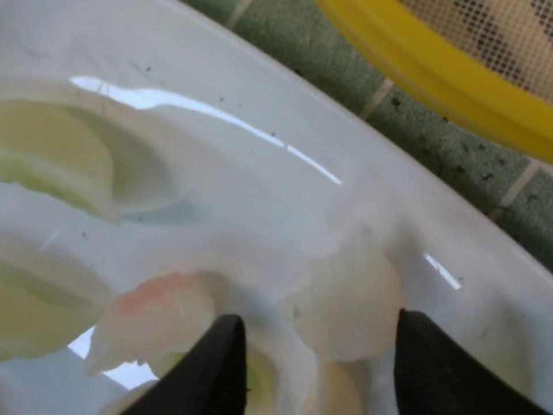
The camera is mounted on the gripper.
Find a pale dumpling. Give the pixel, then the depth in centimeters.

347,311, 16.2 centimeters

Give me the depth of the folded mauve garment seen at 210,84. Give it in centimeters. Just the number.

Not visible.

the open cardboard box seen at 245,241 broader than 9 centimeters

Open cardboard box not found.

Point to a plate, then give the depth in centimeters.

267,190, 16.0 centimeters

